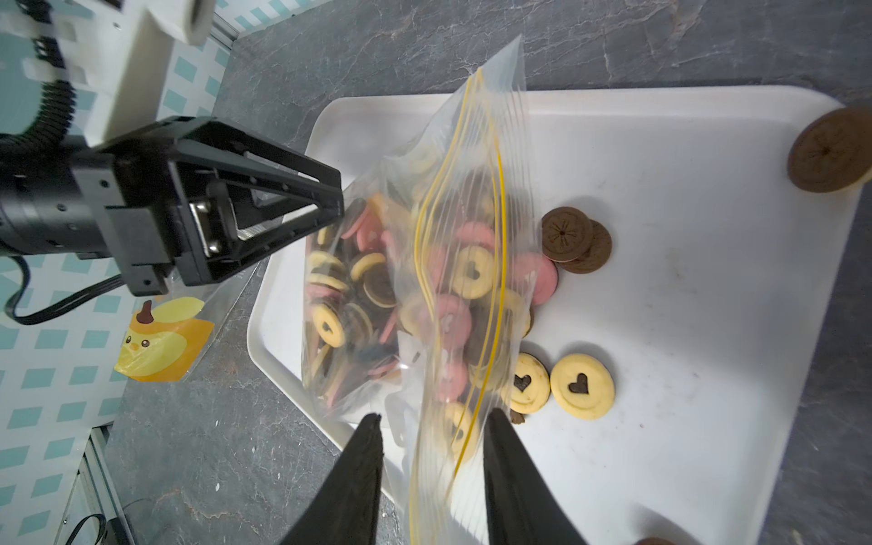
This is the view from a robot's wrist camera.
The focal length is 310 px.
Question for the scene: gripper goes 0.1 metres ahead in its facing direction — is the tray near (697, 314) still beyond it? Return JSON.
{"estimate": false}
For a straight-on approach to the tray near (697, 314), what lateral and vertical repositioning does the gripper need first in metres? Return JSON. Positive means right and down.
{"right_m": 0.130, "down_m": -0.001}
